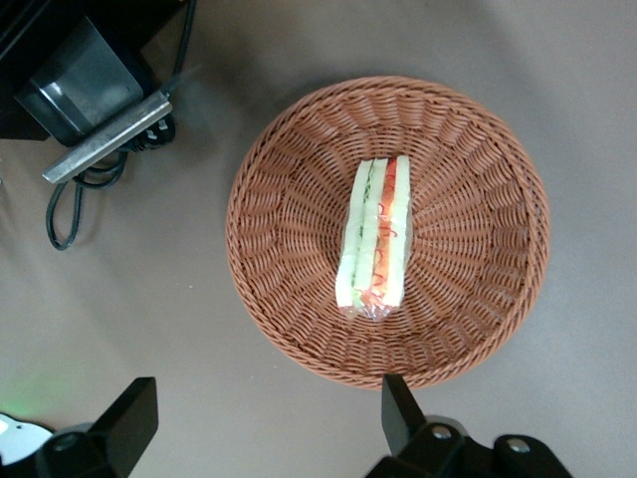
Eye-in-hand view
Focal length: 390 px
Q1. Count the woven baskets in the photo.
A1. There is one woven basket.

Q2. Estimate the true distance between the basket at pixel 478,179 and the sandwich at pixel 375,238.
A2. 0.13 m

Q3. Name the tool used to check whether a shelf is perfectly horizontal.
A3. A spirit level

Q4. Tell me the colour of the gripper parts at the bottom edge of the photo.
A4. The gripper parts are black.

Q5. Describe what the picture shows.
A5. A wrapped sandwich lies in a round woven basket on a plain grey surface, with black gripper parts along the bottom edge and a dark device with a cable at the upper left.

